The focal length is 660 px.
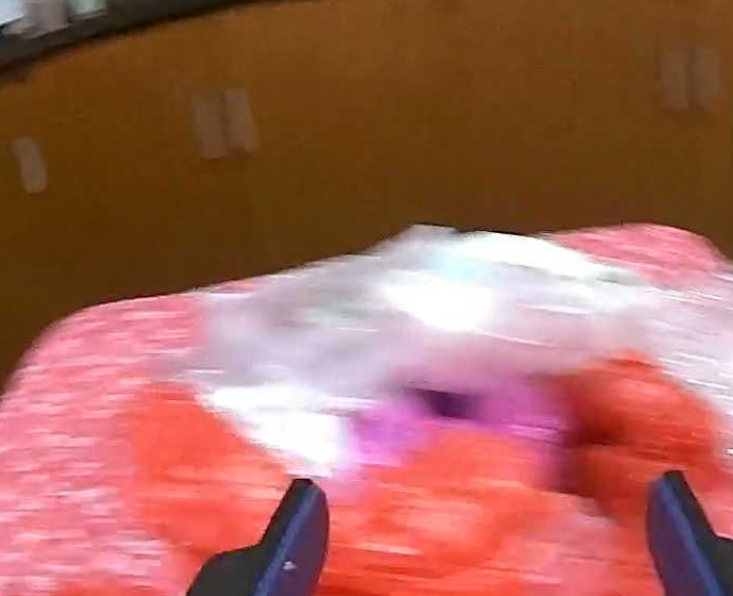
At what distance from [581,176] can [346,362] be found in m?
0.856

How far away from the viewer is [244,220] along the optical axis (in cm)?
110.4

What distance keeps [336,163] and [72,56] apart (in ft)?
1.671

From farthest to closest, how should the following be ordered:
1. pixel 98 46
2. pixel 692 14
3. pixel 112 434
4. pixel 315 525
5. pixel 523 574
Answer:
1. pixel 98 46
2. pixel 692 14
3. pixel 112 434
4. pixel 523 574
5. pixel 315 525

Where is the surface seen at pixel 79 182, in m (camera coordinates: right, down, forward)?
(-0.528, -0.207, 1.099)

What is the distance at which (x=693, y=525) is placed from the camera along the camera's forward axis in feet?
0.286

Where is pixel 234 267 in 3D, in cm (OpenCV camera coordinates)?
(-23.5, -5.4, 114.6)

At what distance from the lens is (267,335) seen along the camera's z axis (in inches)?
11.91

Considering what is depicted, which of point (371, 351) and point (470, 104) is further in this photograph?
point (470, 104)

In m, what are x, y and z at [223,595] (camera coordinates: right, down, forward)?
(-0.021, 0.040, 0.082)

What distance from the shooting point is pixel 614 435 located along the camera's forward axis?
8.98 inches

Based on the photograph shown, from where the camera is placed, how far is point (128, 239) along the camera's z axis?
114.0 centimetres

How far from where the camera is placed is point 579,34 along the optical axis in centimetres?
91.9

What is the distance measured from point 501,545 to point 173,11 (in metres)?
1.017

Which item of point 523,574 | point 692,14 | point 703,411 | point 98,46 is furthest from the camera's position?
point 98,46

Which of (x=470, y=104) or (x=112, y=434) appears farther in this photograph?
(x=470, y=104)

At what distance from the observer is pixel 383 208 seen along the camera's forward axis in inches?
42.31

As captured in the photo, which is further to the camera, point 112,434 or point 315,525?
point 112,434

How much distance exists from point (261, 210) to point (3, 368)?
2.424 feet

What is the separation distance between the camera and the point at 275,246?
1123 mm

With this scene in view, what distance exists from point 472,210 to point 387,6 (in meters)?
0.359

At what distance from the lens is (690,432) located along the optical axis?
216 mm

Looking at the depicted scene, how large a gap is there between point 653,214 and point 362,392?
925mm
